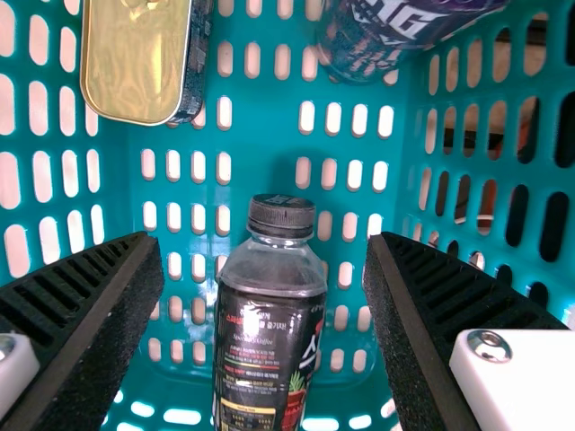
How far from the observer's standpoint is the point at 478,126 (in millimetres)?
163

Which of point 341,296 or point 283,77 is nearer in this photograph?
point 283,77

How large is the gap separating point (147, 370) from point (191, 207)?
0.448 feet

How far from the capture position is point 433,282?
0.09 meters

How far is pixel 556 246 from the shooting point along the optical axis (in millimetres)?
123

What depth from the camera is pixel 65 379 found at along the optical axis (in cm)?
6.4

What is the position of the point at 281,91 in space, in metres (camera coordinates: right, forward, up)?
(-0.004, 0.234, 0.080)

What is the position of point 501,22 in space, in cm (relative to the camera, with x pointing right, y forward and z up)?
(9.1, 14.8, 8.0)

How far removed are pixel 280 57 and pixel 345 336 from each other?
0.21 metres

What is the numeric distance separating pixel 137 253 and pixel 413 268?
0.266ft

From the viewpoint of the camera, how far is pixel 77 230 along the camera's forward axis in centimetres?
20.3

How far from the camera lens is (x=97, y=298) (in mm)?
84

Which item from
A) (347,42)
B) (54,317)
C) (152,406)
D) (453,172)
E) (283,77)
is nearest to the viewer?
(54,317)

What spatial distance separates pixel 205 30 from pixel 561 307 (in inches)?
8.70

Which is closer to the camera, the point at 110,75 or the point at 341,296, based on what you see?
the point at 110,75

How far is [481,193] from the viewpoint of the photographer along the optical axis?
16.1cm

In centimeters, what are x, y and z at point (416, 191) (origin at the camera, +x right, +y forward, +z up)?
(8.1, 22.0, 1.2)

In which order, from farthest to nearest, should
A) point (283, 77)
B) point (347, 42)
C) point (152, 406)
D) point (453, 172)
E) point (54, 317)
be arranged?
point (152, 406), point (283, 77), point (453, 172), point (347, 42), point (54, 317)

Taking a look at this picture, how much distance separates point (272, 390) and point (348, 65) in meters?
0.19

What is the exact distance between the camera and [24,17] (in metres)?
0.16

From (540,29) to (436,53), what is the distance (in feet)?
0.23

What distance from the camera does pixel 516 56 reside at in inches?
5.52
